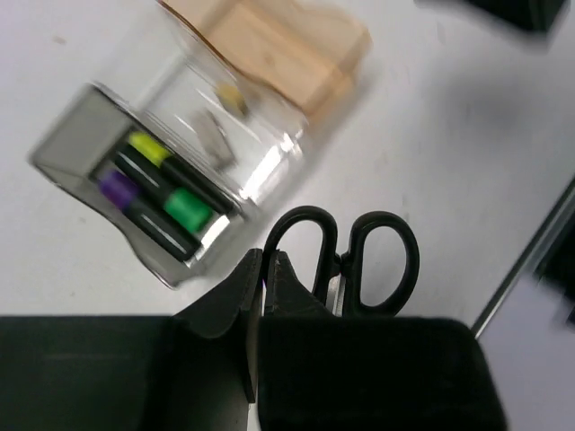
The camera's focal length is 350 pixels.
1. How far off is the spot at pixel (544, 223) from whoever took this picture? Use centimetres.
Looks like 31.2cm.
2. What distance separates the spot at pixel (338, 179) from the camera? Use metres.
Approximately 0.328m.
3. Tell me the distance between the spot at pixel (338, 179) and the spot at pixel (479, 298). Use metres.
That's roughly 0.163m.
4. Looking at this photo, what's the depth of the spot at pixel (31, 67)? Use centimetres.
It's roughly 35.8cm from the lens.
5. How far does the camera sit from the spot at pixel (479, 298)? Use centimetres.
The depth is 30.8cm.
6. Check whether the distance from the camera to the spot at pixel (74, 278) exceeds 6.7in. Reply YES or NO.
YES
